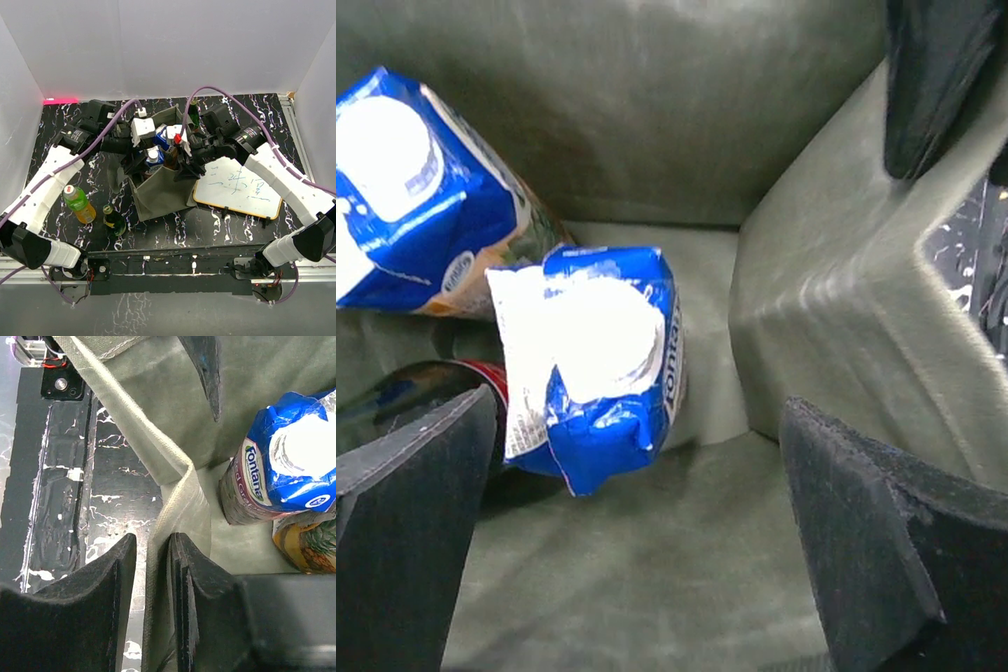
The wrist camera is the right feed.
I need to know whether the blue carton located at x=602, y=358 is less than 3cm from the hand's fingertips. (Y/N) Y
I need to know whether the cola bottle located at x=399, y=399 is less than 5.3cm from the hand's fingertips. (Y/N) N
